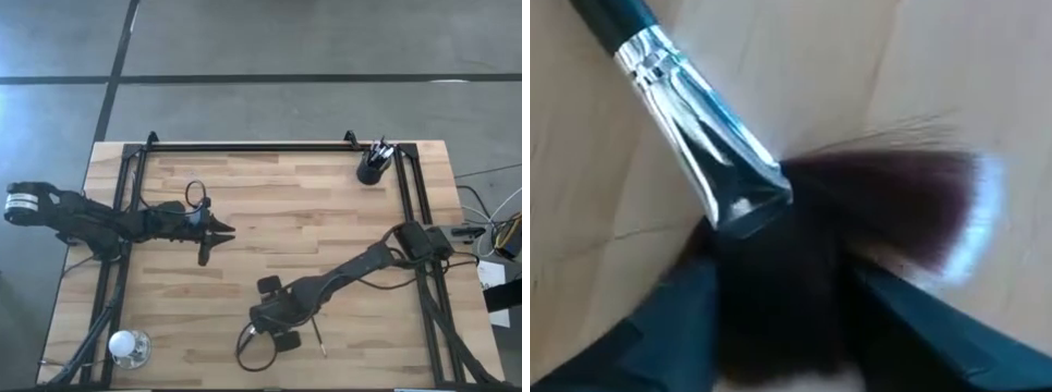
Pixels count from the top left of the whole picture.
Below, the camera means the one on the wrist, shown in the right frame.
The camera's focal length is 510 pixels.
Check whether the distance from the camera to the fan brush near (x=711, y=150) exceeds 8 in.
no
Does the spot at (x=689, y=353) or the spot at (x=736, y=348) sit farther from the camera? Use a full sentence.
Between the spot at (x=689, y=353) and the spot at (x=736, y=348), the one lying at greater depth is the spot at (x=736, y=348).
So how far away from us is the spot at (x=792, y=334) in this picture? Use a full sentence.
As far as I can tell, the spot at (x=792, y=334) is 4 in from the camera.
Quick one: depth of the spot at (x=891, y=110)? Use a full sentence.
The z-distance from the camera to the spot at (x=891, y=110) is 4 in.
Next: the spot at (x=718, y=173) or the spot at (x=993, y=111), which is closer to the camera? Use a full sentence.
Between the spot at (x=718, y=173) and the spot at (x=993, y=111), the one more in the foreground is the spot at (x=718, y=173).
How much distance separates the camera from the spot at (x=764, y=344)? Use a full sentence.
The spot at (x=764, y=344) appears at a camera distance of 4 in.
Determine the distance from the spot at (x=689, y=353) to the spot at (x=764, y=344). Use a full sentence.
Going straight from the spot at (x=689, y=353) to the spot at (x=764, y=344) covers 1 in.
